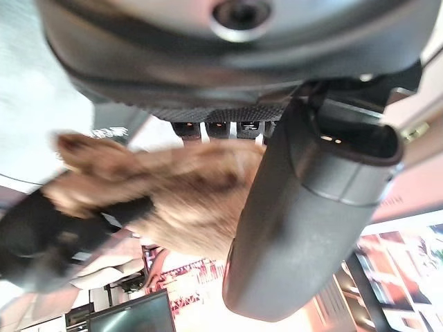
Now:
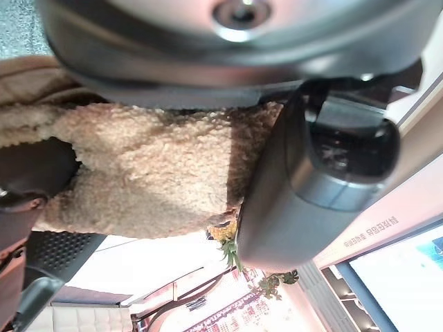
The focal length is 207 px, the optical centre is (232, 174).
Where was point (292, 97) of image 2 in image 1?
on the gripper
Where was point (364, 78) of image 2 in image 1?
on the gripper
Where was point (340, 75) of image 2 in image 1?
on the gripper
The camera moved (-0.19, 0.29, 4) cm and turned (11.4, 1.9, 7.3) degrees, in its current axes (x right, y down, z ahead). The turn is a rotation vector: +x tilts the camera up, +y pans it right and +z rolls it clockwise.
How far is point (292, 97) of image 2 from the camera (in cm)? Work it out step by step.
Match in image 1: it moves with the camera, so can't triangulate
Estimated depth: about 6.4 cm
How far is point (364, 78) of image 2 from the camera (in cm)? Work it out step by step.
Match in image 1: it moves with the camera, so can't triangulate
Estimated depth: about 5.4 cm
